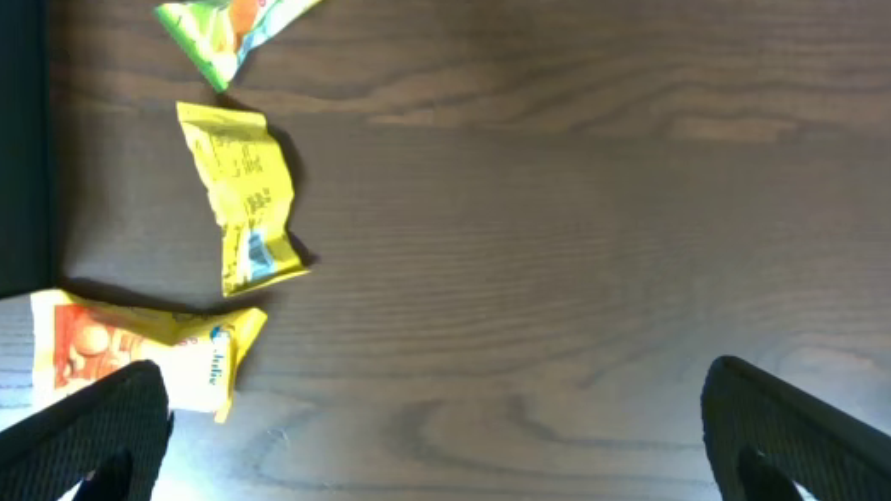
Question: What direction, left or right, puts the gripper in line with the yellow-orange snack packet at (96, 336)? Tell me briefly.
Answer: I'm going with left.

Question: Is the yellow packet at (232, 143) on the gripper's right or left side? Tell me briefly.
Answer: Confirmed: left.

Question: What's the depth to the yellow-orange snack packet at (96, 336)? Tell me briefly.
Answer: Close to 28.7 centimeters.

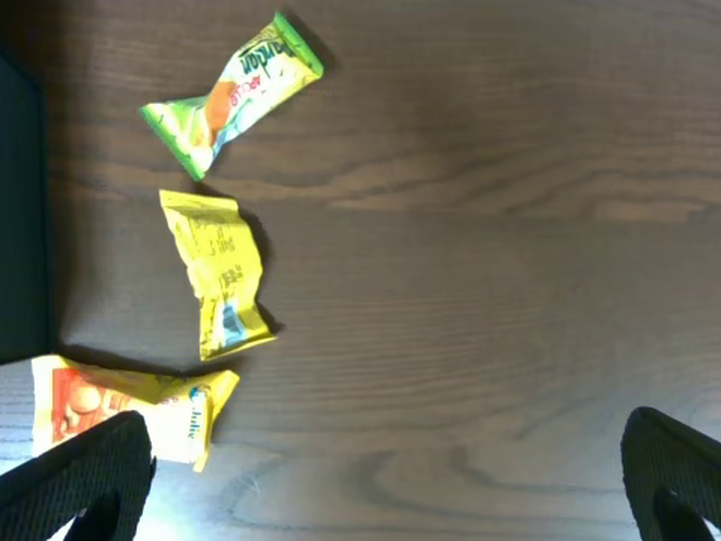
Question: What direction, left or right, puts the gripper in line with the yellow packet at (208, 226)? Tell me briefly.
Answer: I'm going with left.

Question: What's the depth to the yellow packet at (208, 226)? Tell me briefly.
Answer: Close to 31.4 centimeters.

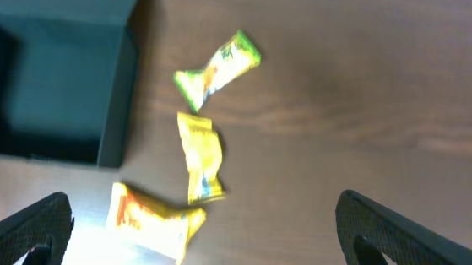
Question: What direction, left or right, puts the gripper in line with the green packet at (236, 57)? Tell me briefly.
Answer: I'm going with right.

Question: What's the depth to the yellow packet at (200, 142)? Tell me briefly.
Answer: Close to 35.3 centimeters.

